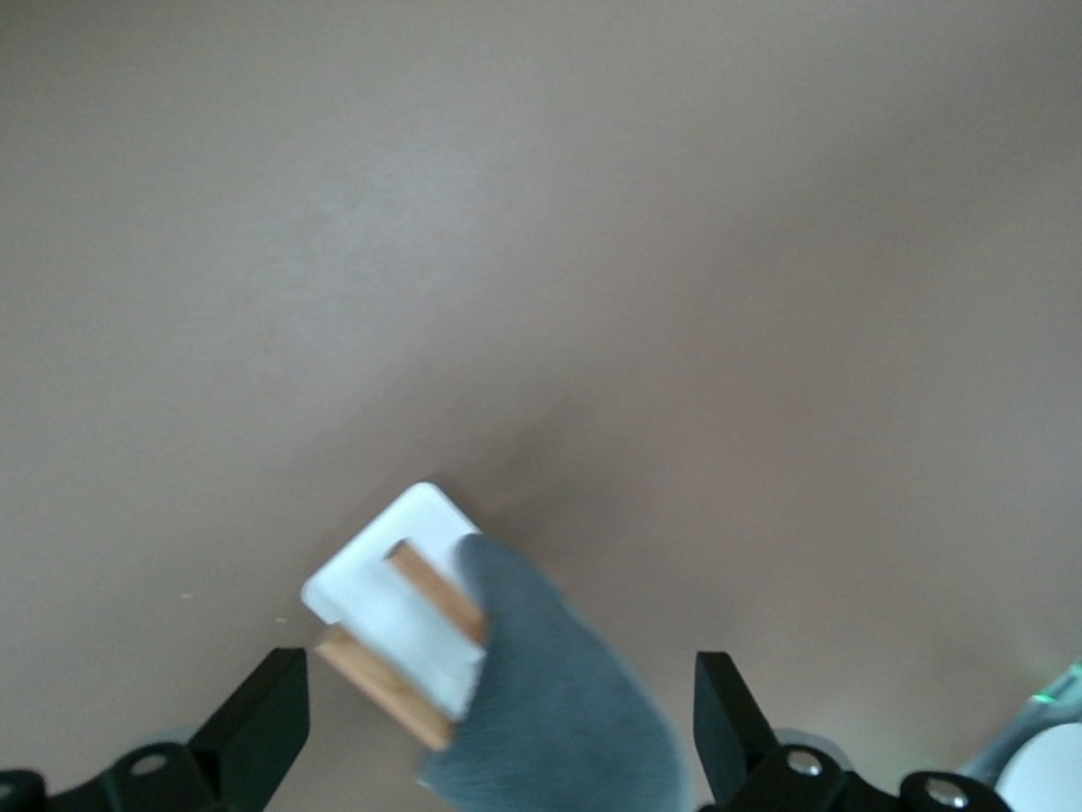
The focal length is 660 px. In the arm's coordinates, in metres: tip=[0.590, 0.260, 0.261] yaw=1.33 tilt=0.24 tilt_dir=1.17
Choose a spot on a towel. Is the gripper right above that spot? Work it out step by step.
Towel: pixel (558, 711)
Spot straight below the gripper: (433, 461)
Error right in the image ≈ 0.051 m
Error up in the image ≈ -0.112 m
Image right, in the arm's axes = (cos(yaw), sin(yaw)) = (cos(1.33), sin(1.33)) = (0.238, 0.971)
Image up, in the arm's axes = (-sin(yaw), cos(yaw)) = (-0.971, 0.238)
Move = error right × image right + error up × image up = 0.051 × (0.238, 0.971) + (-0.112) × (-0.971, 0.238) = (0.121, 0.023) m
Goal = tip + move = (0.590, 0.260) + (0.121, 0.023) = (0.711, 0.283) m
Length of the move = √(0.121² + 0.023²) = 0.123 m
Lined up (within 0.02 m)? 0.123 ≥ 0.02, so no
